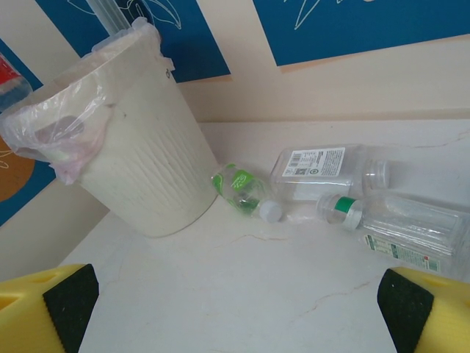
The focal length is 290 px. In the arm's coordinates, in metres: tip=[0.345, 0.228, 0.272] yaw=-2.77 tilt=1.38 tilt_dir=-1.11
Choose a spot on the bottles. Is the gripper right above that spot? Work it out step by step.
Bottles: pixel (239, 184)
Where the gripper would land: below the image
Gap right in the image ≈ -0.086 m
Gap up in the image ≈ 0.305 m
Image right, in the arm's axes = (cos(yaw), sin(yaw)) = (cos(-2.77), sin(-2.77)) = (-0.932, -0.363)
Image up, in the arm's axes = (-sin(yaw), cos(yaw)) = (0.363, -0.932)
Move = gap right * image right + gap up * image up = -0.086 * (-0.932, -0.363) + 0.305 * (0.363, -0.932) = (0.191, -0.253) m
Target = tip + move = (0.345, 0.228) + (0.191, -0.253) = (0.536, -0.025) m
Distance to move = sqrt(0.191^2 + (-0.253)^2) = 0.317 m
Lined up (within 0.02 m)? 0.317 >= 0.02, so no
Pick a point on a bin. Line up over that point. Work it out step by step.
Bin: pixel (139, 147)
Where the gripper would land: below the image
Gap right in the image ≈ -0.190 m
Gap up in the image ≈ 0.303 m
Image right, in the arm's axes = (cos(yaw), sin(yaw)) = (cos(-2.77), sin(-2.77)) = (-0.932, -0.363)
Image up, in the arm's axes = (-sin(yaw), cos(yaw)) = (0.363, -0.932)
Move = gap right * image right + gap up * image up = -0.190 * (-0.932, -0.363) + 0.303 * (0.363, -0.932) = (0.287, -0.213) m
Target = tip + move = (0.345, 0.228) + (0.287, -0.213) = (0.632, 0.015) m
Distance to move = sqrt(0.287^2 + (-0.213)^2) = 0.357 m
Lined up to begin with (within 0.02 m)? 0.357 >= 0.02, so no
